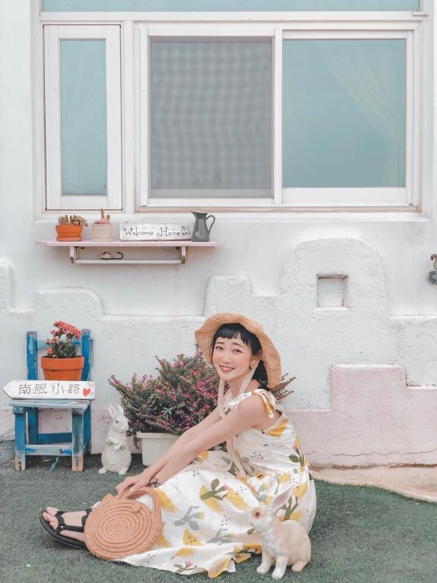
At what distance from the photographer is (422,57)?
223 inches

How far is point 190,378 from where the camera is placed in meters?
5.15

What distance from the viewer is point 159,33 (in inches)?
223

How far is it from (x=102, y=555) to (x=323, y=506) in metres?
1.42

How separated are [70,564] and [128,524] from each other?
12.5 inches

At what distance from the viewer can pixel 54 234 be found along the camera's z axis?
18.6ft

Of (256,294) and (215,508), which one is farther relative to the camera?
(256,294)

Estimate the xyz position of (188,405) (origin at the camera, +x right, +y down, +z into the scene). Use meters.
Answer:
(-0.18, 0.71, 5.09)

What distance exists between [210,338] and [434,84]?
2610 mm

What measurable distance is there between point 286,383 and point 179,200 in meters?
1.49

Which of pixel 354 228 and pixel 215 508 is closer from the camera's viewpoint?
pixel 215 508

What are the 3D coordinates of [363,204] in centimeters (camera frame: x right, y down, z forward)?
(101, -61, 573)

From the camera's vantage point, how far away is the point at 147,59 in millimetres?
5691

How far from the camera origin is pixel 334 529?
4266 millimetres

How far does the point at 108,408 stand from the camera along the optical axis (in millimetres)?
5543

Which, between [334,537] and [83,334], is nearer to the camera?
[334,537]

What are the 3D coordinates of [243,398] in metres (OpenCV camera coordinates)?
(0.12, 0.51, 3.91)

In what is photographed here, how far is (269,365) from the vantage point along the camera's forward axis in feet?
13.3

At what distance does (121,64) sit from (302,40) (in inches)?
49.8

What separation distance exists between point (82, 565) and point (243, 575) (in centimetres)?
73

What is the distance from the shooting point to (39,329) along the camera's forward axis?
220 inches
